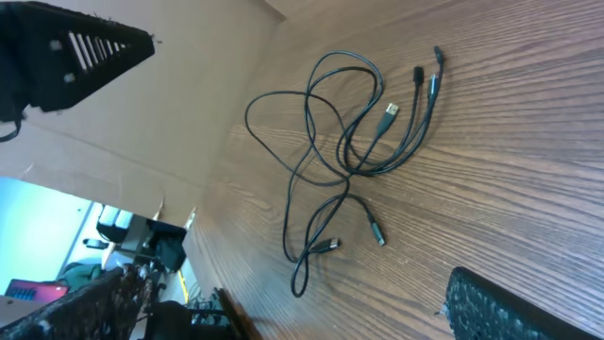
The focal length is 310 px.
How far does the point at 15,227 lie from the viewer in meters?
3.171

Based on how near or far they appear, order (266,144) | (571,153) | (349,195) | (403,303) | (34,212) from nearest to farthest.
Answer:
(571,153) → (403,303) → (349,195) → (266,144) → (34,212)

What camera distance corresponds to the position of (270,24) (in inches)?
40.36

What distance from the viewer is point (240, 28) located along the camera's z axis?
0.980 m

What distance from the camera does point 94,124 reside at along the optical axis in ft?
2.757

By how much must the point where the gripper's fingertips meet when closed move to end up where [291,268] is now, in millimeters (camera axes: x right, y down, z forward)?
(-13, 123, 388)

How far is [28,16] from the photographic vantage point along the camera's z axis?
0.617ft

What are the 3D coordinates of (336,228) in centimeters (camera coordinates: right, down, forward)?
(5.2, 8.4, 43.4)

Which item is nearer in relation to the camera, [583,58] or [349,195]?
[583,58]

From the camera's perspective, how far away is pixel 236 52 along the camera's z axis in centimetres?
99.2

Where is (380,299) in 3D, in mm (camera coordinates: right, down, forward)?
(89, 144, 334)

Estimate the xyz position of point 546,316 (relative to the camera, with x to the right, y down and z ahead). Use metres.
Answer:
(0.052, 0.031, 0.064)

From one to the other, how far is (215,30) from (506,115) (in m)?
0.883

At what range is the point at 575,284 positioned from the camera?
0.705 ft

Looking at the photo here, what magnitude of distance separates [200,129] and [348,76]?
58.5 cm

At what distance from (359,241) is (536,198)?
7.71 inches

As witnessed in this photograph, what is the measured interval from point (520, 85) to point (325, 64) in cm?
41.2

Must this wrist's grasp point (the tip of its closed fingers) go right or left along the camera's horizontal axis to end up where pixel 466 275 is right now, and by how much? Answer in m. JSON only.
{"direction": "right", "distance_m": 0.047}

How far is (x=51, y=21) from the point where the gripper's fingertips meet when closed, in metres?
0.229

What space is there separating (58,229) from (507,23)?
4.262m

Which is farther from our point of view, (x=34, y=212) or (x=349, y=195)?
(x=34, y=212)

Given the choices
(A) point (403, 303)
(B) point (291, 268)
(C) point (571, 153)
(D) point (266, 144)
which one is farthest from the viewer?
(D) point (266, 144)

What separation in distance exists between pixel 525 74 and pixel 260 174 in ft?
1.721

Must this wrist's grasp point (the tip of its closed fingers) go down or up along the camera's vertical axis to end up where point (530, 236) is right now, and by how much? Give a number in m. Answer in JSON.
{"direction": "down", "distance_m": 0.020}

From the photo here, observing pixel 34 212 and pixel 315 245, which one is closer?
pixel 315 245

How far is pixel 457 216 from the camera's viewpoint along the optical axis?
30.0 centimetres

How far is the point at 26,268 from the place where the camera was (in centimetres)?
326.9
